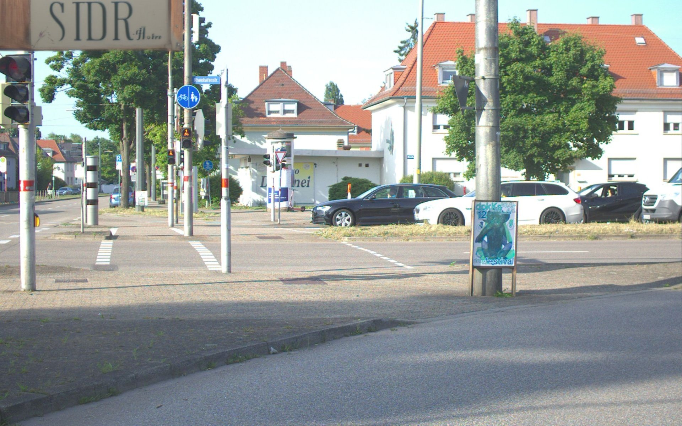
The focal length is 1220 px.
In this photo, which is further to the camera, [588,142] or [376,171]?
[376,171]

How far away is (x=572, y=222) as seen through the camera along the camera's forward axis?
3300 centimetres

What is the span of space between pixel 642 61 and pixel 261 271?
2310 inches

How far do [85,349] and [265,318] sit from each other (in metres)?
3.36

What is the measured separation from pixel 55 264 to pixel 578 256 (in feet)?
34.3

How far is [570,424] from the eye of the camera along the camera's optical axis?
25.7 feet

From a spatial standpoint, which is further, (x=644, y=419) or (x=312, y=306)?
(x=312, y=306)

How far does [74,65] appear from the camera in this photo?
69.5m

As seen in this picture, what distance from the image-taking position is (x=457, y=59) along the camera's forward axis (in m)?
73.7

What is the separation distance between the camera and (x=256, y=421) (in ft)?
25.5

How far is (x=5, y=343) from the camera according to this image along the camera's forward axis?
405 inches

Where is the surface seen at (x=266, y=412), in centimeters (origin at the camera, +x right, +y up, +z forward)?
(-47, -134, 803)

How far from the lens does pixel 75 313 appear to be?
530 inches

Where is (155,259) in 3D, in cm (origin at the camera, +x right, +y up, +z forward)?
(-349, -96, 2309)

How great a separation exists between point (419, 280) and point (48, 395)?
1110 centimetres

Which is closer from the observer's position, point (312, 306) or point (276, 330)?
point (276, 330)

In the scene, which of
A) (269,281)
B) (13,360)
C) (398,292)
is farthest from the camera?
(269,281)

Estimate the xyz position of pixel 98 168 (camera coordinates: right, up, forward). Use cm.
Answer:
(-950, 156, 4812)

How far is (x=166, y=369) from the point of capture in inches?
359

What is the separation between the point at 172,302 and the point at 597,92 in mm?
44422

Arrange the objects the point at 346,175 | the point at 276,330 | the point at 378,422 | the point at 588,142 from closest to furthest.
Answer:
1. the point at 378,422
2. the point at 276,330
3. the point at 588,142
4. the point at 346,175

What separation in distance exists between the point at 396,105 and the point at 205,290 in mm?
58981

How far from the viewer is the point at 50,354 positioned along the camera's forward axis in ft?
31.9
